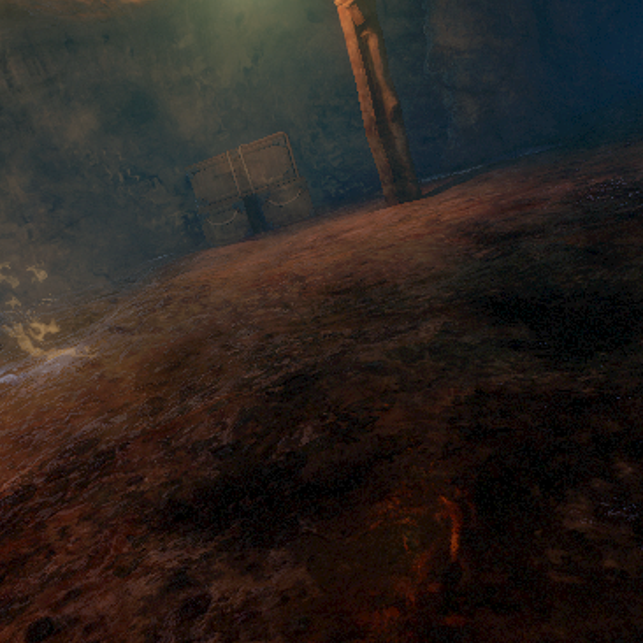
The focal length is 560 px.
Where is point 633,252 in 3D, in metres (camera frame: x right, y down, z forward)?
(1.56, -0.36, 3.19)

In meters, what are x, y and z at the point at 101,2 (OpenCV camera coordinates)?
(-3.74, -5.38, 9.01)

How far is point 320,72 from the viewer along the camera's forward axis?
44.4 ft

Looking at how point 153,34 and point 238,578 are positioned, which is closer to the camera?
point 238,578

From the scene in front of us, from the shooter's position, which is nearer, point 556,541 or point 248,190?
point 556,541

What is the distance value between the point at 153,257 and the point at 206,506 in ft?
39.0

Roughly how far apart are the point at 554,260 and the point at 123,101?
515 inches

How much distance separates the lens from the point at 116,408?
3.18m

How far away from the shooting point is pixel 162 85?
13238 millimetres

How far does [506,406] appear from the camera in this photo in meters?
2.04

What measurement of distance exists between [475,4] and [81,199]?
378 inches

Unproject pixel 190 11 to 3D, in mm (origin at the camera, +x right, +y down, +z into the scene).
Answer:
(-3031, -7056, 12489)

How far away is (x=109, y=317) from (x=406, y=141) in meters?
5.00

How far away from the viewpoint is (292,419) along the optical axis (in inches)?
90.2

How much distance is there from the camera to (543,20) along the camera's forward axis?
42.1 ft

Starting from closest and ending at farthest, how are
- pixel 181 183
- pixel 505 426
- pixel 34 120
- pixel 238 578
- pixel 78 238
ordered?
1. pixel 238 578
2. pixel 505 426
3. pixel 34 120
4. pixel 78 238
5. pixel 181 183

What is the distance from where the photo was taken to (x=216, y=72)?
13.9 metres

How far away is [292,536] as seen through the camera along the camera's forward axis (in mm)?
1623

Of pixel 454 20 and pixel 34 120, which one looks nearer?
pixel 454 20

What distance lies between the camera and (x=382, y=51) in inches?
314

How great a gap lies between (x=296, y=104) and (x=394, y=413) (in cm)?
1296

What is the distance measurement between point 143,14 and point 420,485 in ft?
42.7

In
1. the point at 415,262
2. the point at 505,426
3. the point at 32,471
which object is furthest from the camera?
the point at 415,262
